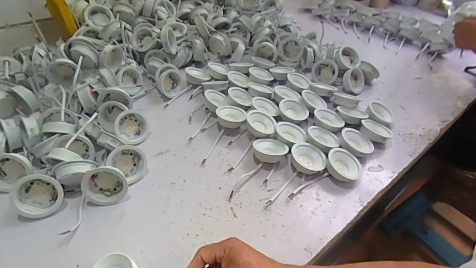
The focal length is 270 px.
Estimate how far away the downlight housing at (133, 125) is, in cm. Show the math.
Opposite edges: (131, 109), (131, 145)
Real span ≈ 7.7 cm
Span in the image = 145 − 109 = 36 px
Distance = focal length × real span / span in the image = 270 × 7.7 / 36 = 57.8 cm
